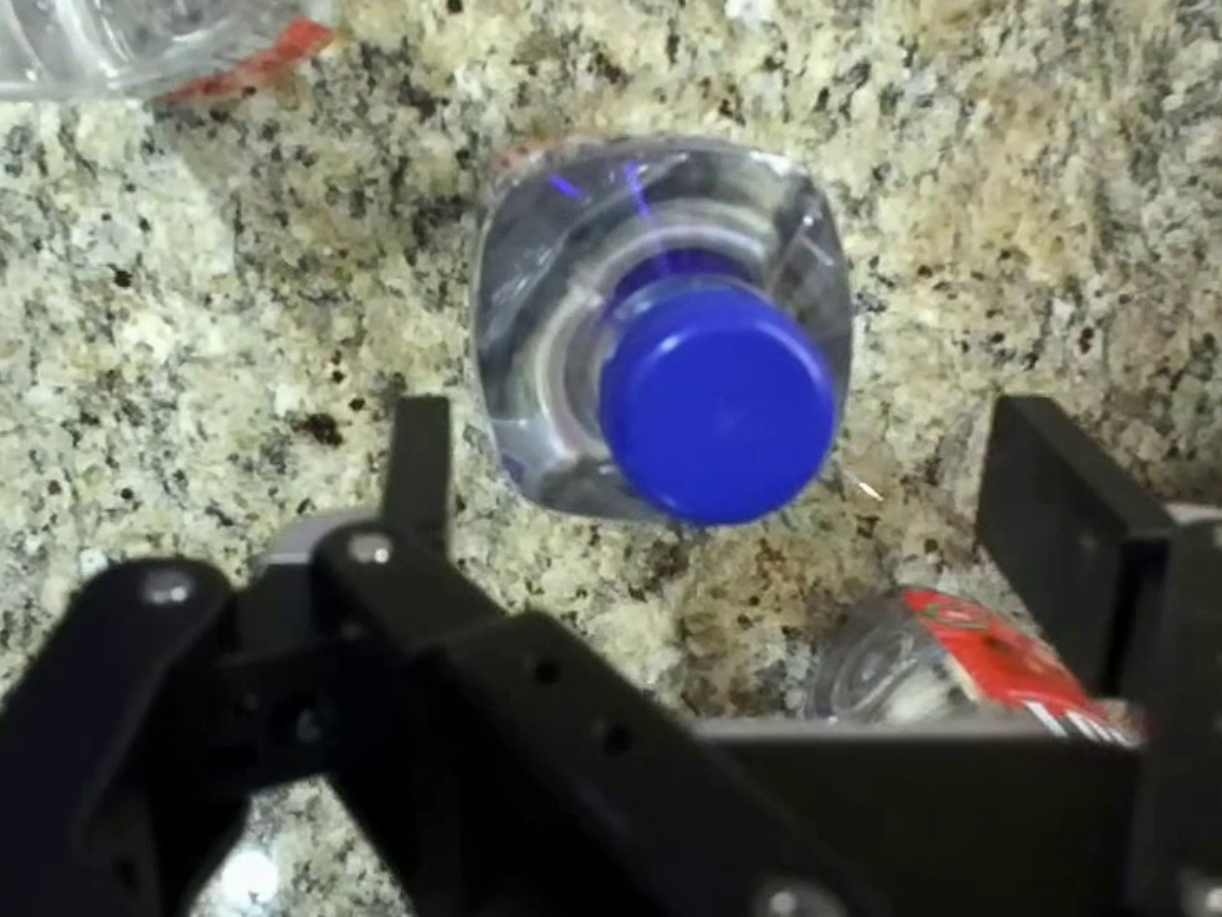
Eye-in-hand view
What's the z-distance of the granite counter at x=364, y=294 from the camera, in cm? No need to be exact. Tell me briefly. It's roughly 34cm from the lens.
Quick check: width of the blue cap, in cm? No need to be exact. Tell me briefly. About 3cm, judging by the image.
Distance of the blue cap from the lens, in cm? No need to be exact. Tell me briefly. That's 15cm.
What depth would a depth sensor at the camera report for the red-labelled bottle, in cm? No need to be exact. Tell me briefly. The camera is 30cm from the red-labelled bottle.
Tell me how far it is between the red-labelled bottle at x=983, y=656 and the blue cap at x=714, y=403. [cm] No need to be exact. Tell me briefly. Estimated: 19cm.
